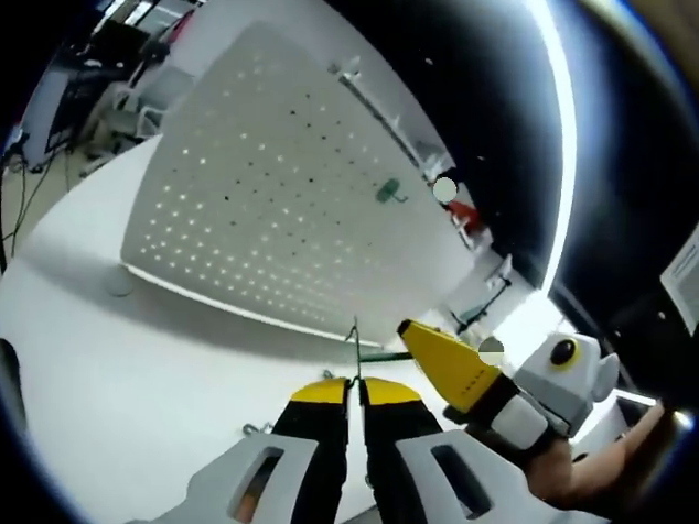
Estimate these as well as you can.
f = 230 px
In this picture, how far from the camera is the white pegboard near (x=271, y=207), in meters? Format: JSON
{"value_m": 0.285}

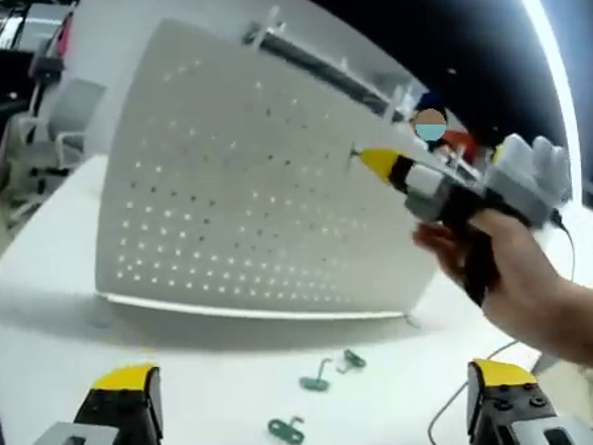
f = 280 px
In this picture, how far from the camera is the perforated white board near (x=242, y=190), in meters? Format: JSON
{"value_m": 0.352}

